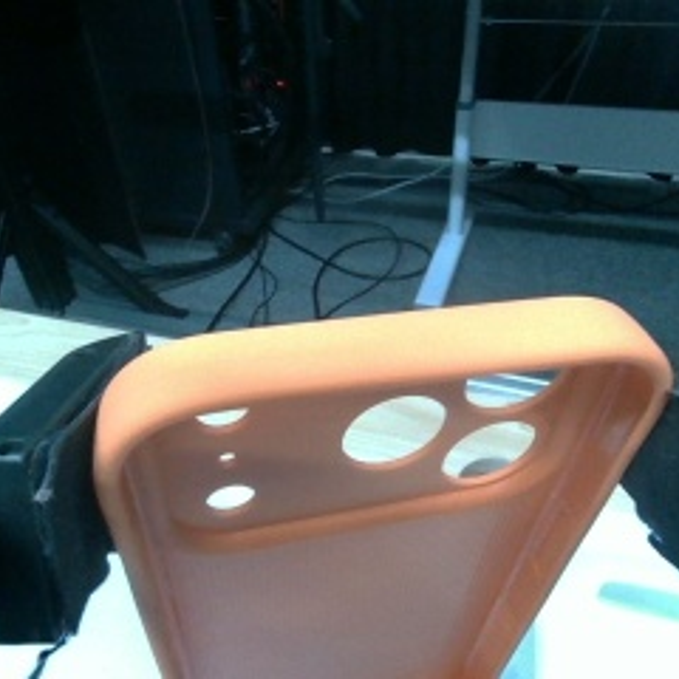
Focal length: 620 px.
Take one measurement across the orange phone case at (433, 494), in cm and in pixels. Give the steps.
Actual size ~ 6.8 cm
Endpoints: (111, 526), (618, 477)
Size in pixels = sqrt((618 - 111)**2 + (526 - 477)**2) = 509 px
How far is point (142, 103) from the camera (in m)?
1.43
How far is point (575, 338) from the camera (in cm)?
7.0
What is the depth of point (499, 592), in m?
0.12
